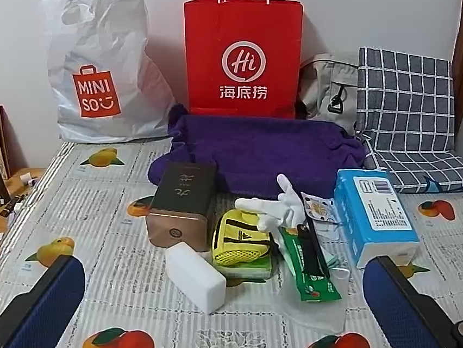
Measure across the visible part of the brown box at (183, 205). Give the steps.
True size ≈ 8.0 cm
Edges: (150, 203), (210, 208)
Apparent size = √((210 − 150)² + (208 − 203)²) = 60 px
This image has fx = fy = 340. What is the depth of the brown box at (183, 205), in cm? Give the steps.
Depth = focal length × true size / apparent size = 340 × 8.0 / 60 = 45.3 cm
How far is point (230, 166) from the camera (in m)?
0.592
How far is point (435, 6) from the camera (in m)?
0.668
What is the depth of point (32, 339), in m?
0.069
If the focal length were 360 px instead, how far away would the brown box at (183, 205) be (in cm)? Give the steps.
Depth = focal length × true size / apparent size = 360 × 8.0 / 60 = 48.0 cm
